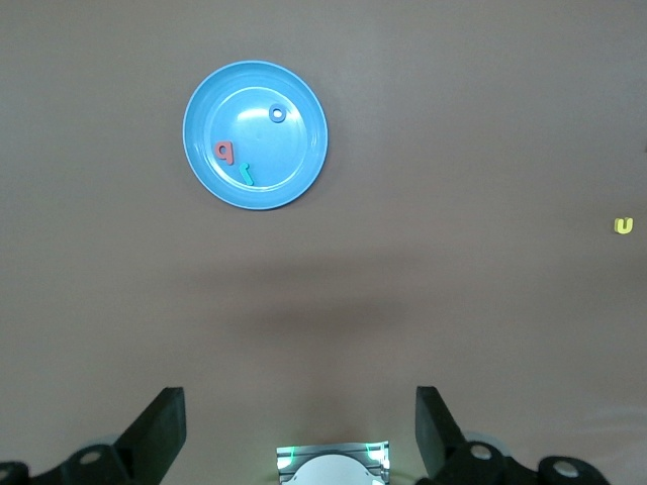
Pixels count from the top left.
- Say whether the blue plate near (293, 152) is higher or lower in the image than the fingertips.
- higher
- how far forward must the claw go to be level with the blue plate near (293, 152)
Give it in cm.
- 41.0 cm
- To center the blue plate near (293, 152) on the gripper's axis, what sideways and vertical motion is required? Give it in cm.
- 3.7 cm to the left, then 16.2 cm up
